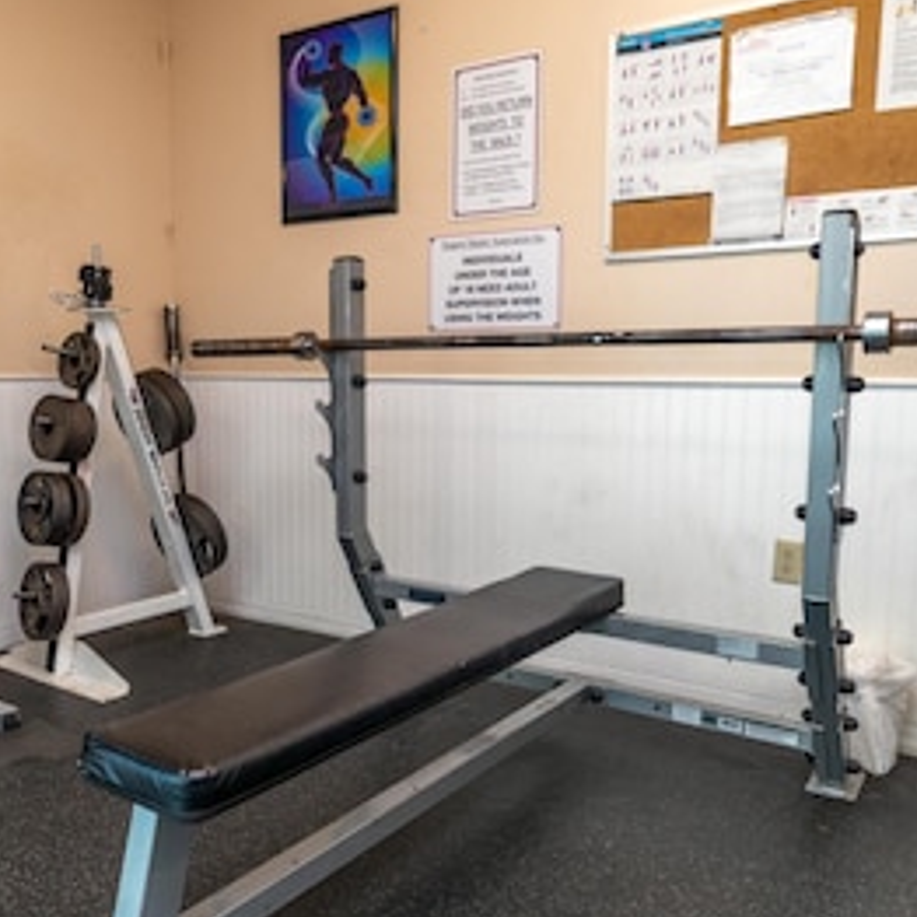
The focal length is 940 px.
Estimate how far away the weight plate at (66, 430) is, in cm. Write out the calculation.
Endpoints: (26, 431), (98, 430)
Physical size ~ 22.6 cm
Size in pixels = sqrt((98 - 26)**2 + (431 - 430)**2) = 72 px
Depth = focal length * physical size / size in pixels = 940 * 22.6 / 72 = 295.1 cm
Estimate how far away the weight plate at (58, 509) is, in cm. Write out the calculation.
Endpoints: (53, 470), (53, 547)
Physical size ~ 24.5 cm
Size in pixels = 547 - 470 = 77 px
Depth = focal length * physical size / size in pixels = 940 * 24.5 / 77 = 299.1 cm
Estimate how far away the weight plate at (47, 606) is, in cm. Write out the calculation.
Endpoints: (44, 562), (44, 641)
Physical size ~ 25.0 cm
Size in pixels = 641 - 562 = 79 px
Depth = focal length * physical size / size in pixels = 940 * 25.0 / 79 = 297.5 cm
